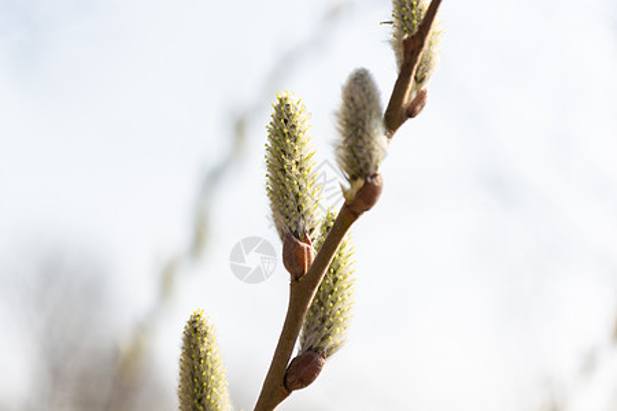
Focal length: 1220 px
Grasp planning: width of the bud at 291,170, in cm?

My estimate is 1 cm.

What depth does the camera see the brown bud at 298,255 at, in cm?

Somewhere near 24 cm.

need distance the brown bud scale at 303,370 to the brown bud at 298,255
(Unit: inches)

Approximately 1 in.

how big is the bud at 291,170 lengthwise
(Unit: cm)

It comes to about 3 cm.

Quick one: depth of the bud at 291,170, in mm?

About 245 mm.

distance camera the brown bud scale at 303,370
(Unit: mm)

Close to 240 mm.

